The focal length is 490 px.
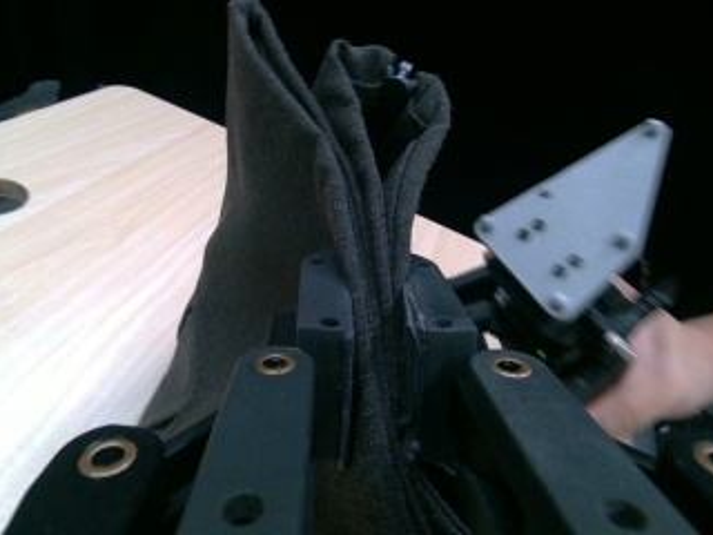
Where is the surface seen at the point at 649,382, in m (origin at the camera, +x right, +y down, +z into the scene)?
(0.140, 0.055, 0.240)

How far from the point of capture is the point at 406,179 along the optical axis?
4.23 inches

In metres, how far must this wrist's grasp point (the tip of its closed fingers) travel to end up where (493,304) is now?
0.15

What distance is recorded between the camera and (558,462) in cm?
5.4

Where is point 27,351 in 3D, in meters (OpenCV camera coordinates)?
(-0.194, 0.049, 0.272)

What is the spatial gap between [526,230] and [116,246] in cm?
29.6

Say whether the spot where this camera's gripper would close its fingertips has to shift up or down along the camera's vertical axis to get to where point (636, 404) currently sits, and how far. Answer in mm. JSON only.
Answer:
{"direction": "down", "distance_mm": 57}

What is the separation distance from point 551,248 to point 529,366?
13.0 centimetres

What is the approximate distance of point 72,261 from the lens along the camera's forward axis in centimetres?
33.3

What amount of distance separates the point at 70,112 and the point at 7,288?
0.26 metres

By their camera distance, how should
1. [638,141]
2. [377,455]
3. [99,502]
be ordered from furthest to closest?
1. [638,141]
2. [377,455]
3. [99,502]

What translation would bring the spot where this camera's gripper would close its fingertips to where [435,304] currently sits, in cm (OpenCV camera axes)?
(1.2, -0.1, -2.5)

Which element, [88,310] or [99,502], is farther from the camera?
[88,310]

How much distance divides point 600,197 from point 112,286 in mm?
300

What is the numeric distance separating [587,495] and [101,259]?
36.1 cm

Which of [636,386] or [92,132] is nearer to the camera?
[636,386]

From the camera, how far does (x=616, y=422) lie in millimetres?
230

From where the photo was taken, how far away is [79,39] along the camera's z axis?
122.3cm

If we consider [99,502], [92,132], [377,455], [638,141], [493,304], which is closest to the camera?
[99,502]

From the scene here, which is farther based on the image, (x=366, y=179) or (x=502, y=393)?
(x=366, y=179)

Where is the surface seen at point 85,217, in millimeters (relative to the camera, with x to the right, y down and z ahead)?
(-215, -40, 369)

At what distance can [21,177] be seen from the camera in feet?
1.25

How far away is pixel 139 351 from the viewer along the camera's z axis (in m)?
0.29

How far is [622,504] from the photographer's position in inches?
1.95

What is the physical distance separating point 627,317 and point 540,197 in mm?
60

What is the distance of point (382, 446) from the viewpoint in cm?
8.5

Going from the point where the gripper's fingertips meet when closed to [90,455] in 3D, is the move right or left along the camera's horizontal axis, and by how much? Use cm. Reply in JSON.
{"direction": "left", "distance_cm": 3.4}
